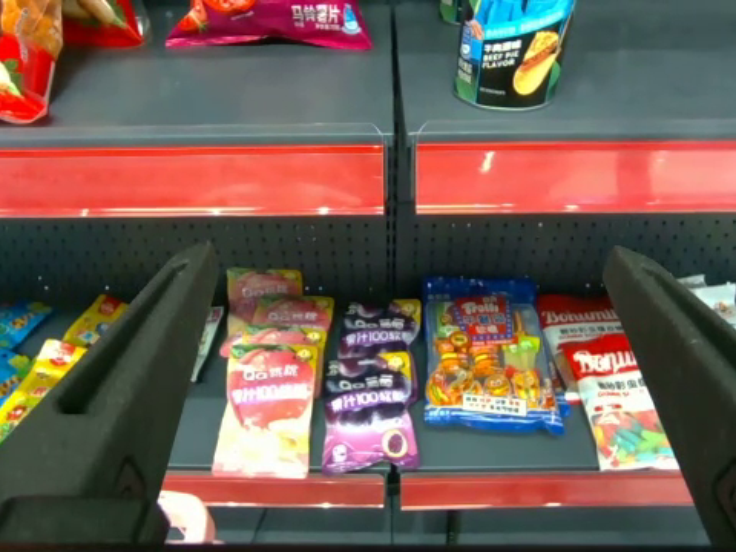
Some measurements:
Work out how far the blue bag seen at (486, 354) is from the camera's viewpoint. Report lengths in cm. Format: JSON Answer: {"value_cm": 63.5}
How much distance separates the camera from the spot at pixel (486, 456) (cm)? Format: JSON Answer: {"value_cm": 56.8}
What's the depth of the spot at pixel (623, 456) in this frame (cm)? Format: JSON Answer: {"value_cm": 55.9}
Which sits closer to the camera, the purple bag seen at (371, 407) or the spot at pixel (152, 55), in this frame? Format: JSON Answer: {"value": "spot at pixel (152, 55)"}
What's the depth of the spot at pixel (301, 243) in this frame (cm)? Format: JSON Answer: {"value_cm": 70.4}
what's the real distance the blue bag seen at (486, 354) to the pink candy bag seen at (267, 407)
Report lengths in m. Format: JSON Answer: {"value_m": 0.282}
